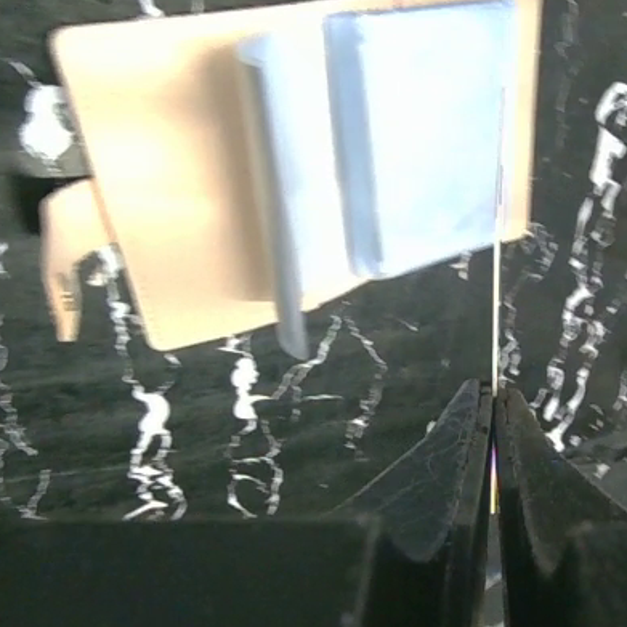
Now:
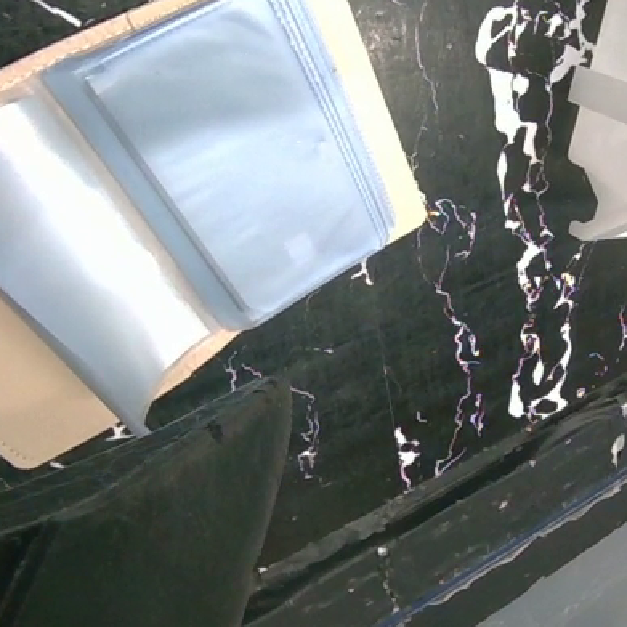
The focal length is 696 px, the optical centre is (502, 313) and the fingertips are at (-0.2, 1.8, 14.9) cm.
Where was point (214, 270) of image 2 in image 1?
[373, 220]
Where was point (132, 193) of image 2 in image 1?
[345, 134]
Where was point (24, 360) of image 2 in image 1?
[204, 248]
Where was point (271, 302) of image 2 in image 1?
[404, 262]
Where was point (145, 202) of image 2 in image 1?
[351, 145]
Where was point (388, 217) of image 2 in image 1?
[505, 220]
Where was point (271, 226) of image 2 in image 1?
[430, 196]
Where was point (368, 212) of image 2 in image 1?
[495, 210]
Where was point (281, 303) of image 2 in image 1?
[410, 267]
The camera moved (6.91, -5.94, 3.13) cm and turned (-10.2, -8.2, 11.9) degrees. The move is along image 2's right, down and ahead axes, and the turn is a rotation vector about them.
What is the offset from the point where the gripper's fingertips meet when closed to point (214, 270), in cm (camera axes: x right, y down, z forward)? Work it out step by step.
In image 1: (373, 220)
Lens distortion: small
Without the rotation = (373, 220) rotated by (10.2, 8.2, -11.9) degrees = (441, 112)
Disparity in x = 441 - 214 = 227 px
Pixels from centre = 441 - 502 = -61 px
Depth = (focal length × move right - pixels from centre × move ahead) / disparity = (696 × 6.91 - (-61) × 3.13) / 227 = (4809.36 - (-190.93)) / 227 = 5000.29 / 227 = 22.0 cm
Right of the camera = (x - centre x) × depth / focal length = (214 - 502) × 22.0 / 696 = -9.1 cm
Down from the camera = (y - centre y) × depth / focal length = (270 - 313) × 22.0 / 696 = -1.4 cm
Offset = (right, down, depth) - fingertips = (-9.1, -1.4, 22.0) - (-0.2, 1.8, 14.9) = (-8.9, -3.2, 7.1) cm
Is that point where the fingertips would close? no
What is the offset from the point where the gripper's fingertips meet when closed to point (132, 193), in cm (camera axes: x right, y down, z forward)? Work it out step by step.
In image 1: (345, 134)
Lens distortion: small
Without the rotation = (345, 134) rotated by (10.2, 8.2, -11.9) degrees = (393, 30)
Disparity in x = 393 - 132 = 261 px
Pixels from centre = 393 - 502 = -109 px
Depth = (focal length × move right - pixels from centre × move ahead) / disparity = (696 × 6.91 - (-109) × 3.13) / 261 = (4809.36 - (-341.17)) / 261 = 5150.53 / 261 = 19.7 cm
Right of the camera = (x - centre x) × depth / focal length = (132 - 502) × 19.7 / 696 = -10.5 cm
Down from the camera = (y - centre y) × depth / focal length = (193 - 313) × 19.7 / 696 = -3.4 cm
Offset = (right, down, depth) - fingertips = (-10.5, -3.4, 19.7) - (-0.2, 1.8, 14.9) = (-10.3, -5.2, 4.8) cm
Is that point where the fingertips would close? no
